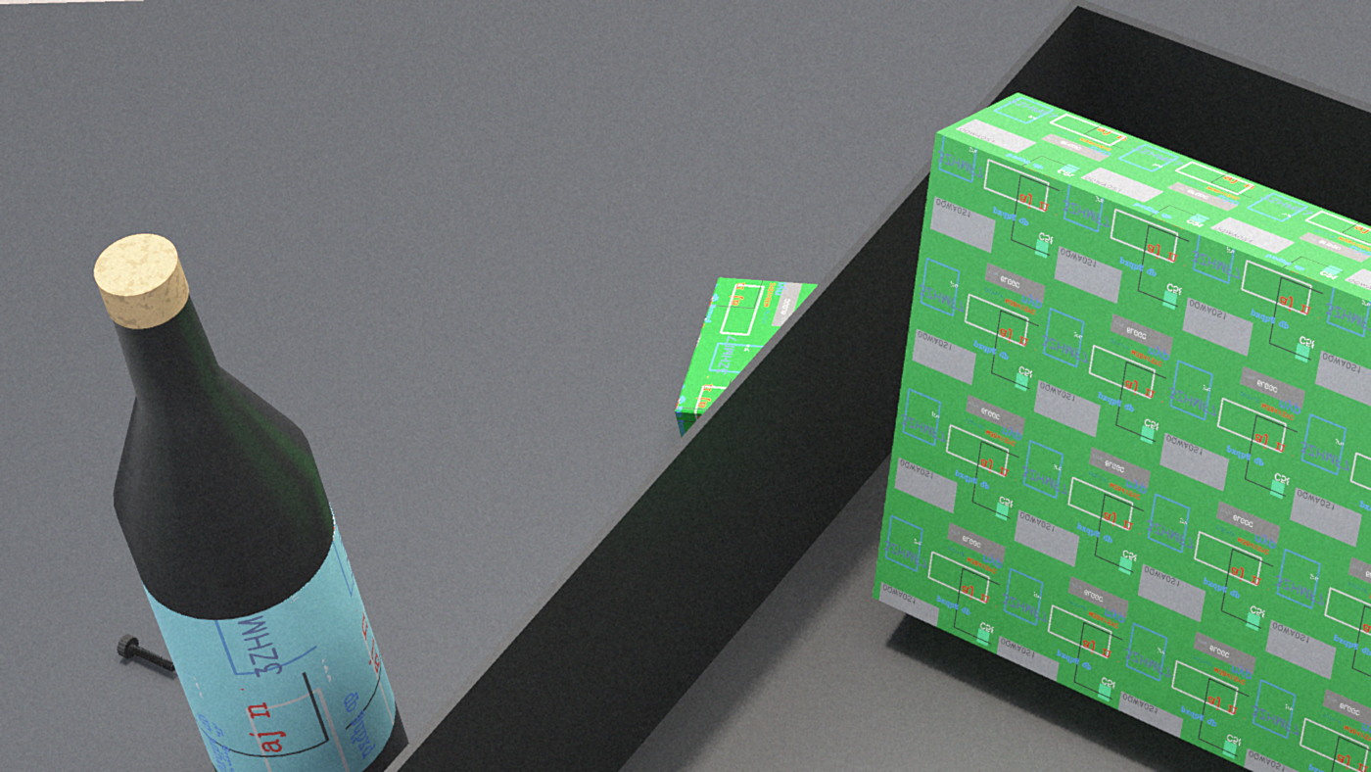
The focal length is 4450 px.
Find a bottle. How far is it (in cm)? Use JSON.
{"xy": [238, 546], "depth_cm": 162.4}
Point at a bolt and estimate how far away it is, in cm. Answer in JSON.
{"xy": [133, 648], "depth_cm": 184.2}
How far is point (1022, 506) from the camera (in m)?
1.71
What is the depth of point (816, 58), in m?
2.03
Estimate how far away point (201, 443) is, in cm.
160.7
